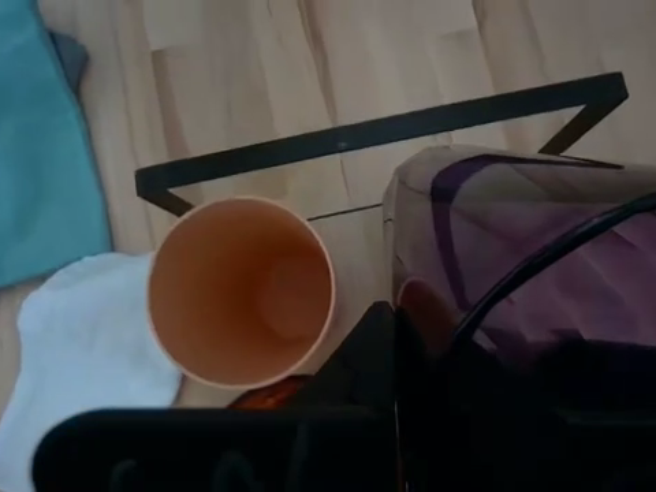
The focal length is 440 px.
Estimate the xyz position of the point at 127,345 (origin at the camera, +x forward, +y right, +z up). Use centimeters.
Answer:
(33.5, -14.6, -7.3)

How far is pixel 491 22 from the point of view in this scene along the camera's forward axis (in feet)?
1.20

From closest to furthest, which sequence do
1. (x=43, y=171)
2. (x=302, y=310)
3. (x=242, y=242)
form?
(x=242, y=242), (x=302, y=310), (x=43, y=171)

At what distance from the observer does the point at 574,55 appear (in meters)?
0.35

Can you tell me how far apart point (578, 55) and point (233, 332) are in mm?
351

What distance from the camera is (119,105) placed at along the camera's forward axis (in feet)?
1.28

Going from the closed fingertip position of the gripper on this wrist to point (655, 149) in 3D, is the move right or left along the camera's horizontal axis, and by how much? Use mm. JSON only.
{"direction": "right", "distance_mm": 246}

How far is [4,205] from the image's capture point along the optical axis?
36.9cm

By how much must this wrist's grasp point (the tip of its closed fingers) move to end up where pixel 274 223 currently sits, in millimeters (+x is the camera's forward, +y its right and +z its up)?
(106, -45, 31)

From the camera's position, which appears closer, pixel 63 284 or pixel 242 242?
pixel 242 242

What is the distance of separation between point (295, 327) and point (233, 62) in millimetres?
234

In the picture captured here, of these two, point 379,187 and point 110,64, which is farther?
point 110,64

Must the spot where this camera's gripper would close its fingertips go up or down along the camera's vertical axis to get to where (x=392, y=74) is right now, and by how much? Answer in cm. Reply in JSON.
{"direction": "up", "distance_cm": 16.4}

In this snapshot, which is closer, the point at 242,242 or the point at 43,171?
the point at 242,242

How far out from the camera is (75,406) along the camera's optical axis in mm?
352

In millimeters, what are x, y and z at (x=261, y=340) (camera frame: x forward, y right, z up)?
(264, -38, -56)

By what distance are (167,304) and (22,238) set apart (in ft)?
0.81

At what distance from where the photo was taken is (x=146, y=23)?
0.40 m

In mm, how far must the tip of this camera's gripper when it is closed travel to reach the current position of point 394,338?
26

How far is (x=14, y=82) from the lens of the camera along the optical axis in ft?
1.21

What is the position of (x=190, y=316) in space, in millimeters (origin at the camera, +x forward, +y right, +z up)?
(207, -62, -32)

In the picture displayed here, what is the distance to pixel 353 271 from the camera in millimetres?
347

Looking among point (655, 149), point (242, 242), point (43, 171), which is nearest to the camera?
point (242, 242)

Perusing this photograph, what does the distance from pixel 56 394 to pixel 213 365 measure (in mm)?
235

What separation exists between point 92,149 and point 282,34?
0.19 metres

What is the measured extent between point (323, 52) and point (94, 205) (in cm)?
22.6

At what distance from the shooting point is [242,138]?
1.227 ft
